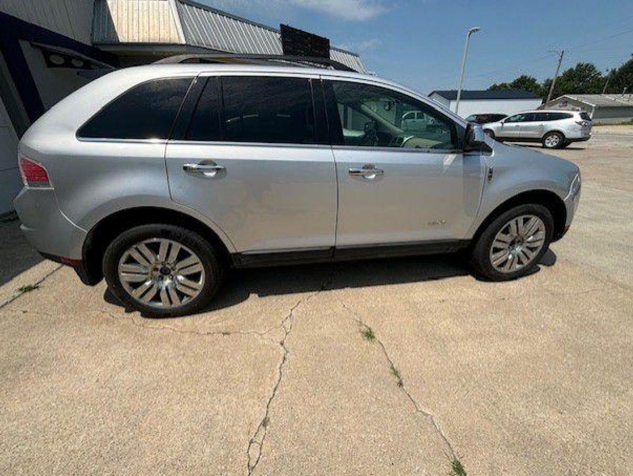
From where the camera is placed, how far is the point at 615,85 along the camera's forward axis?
72.9 m

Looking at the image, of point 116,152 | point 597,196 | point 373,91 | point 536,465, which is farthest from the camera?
point 597,196

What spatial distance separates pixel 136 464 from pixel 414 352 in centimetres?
175

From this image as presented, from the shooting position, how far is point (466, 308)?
2659 mm

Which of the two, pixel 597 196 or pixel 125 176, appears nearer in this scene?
pixel 125 176

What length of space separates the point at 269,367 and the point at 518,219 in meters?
2.59

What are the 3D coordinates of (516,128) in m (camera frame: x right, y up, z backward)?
(9.28, 5.09, -14.01)

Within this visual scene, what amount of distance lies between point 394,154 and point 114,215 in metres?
2.14

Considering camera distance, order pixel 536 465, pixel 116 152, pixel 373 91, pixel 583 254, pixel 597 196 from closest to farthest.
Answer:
pixel 536 465 → pixel 116 152 → pixel 373 91 → pixel 583 254 → pixel 597 196

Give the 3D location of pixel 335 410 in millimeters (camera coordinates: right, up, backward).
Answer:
(113, -1002, -1774)

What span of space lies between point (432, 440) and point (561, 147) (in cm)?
1673

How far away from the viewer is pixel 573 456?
1.55m

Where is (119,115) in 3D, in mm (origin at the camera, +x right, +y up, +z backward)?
(-1348, 843, -2102)

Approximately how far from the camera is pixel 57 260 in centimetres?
225

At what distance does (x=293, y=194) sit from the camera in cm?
232

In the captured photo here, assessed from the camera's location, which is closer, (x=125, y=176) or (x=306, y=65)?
(x=125, y=176)

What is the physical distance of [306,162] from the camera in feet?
7.44

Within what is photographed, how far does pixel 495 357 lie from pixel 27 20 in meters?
8.41

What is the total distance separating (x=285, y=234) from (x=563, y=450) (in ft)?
6.87

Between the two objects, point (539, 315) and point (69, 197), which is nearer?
point (69, 197)

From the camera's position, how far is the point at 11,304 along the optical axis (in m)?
2.69

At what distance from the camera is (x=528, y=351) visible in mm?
2201

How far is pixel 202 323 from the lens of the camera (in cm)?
248
